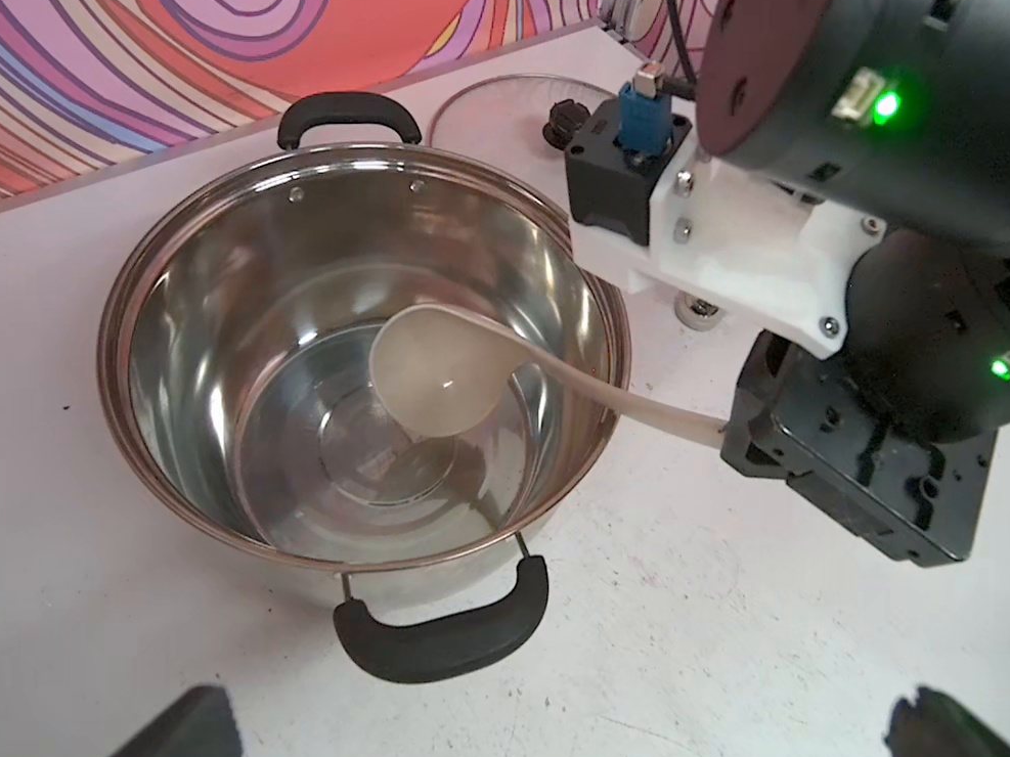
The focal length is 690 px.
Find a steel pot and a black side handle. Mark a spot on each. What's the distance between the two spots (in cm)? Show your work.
Steel pot: at (266, 278), depth ≈ 41.3 cm
Black side handle: at (327, 107), depth ≈ 42.6 cm
Offset in the image plane ≈ 10.6 cm
Depth offset = 42.6 − 41.3 = 1.3 cm
Distance = √(offset in the image plane² + depth offset²) = √(10.6² + 1.3²) = 10.7 cm
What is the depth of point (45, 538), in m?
0.370
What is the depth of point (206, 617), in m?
0.363
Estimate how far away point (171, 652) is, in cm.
35.0
